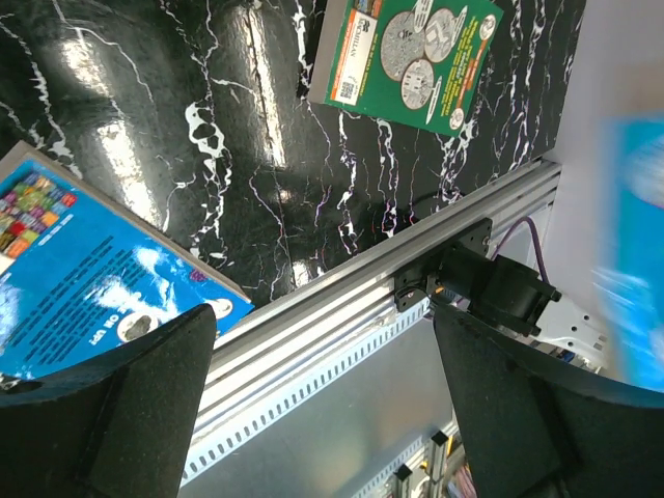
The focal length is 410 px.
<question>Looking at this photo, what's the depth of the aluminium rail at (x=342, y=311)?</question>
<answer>roughly 48.7 cm</answer>
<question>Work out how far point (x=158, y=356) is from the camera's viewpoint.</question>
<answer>roughly 9.4 cm</answer>
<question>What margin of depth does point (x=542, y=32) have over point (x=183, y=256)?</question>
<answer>roughly 21.5 cm</answer>
